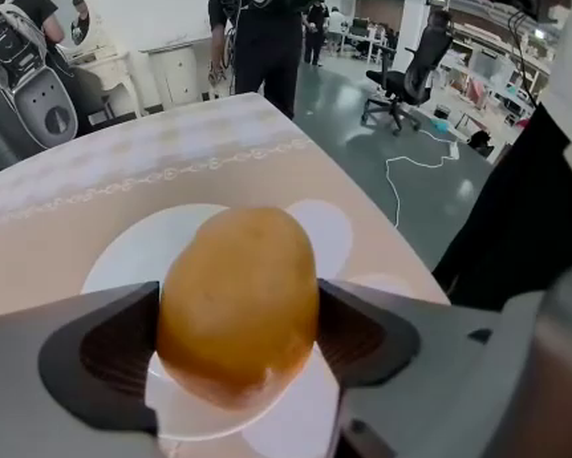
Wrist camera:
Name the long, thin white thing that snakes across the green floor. A power cord
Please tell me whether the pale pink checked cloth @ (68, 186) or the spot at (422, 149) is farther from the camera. The spot at (422, 149).
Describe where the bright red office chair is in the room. The office chair isn't red but black, and it stands on the floor in the background, toward the upper right.
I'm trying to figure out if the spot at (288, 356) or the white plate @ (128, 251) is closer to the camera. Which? The spot at (288, 356).
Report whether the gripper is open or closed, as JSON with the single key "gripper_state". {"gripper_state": "closed"}
